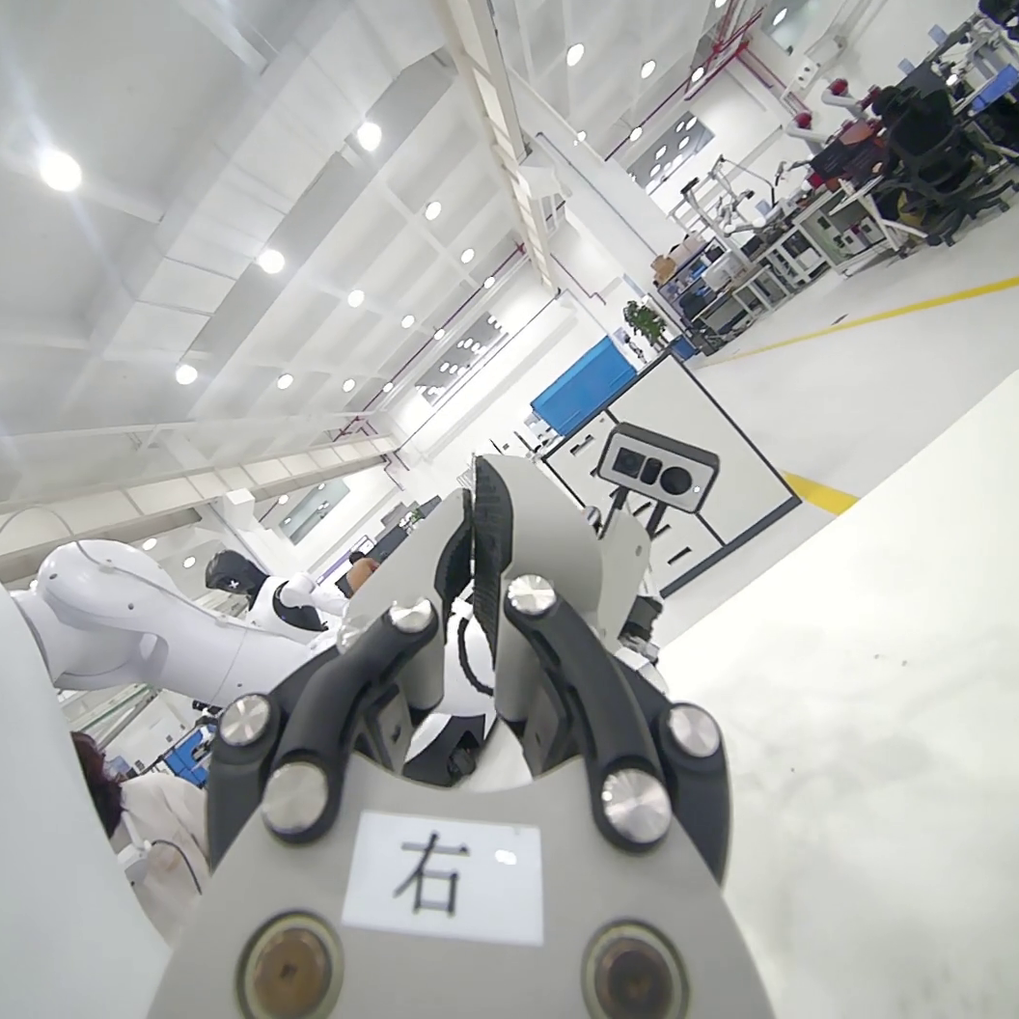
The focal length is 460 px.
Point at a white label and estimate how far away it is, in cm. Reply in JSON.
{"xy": [423, 875], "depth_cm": 5.0}
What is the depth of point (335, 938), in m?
0.045
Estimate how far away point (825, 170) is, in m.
3.807
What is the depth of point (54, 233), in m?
2.894
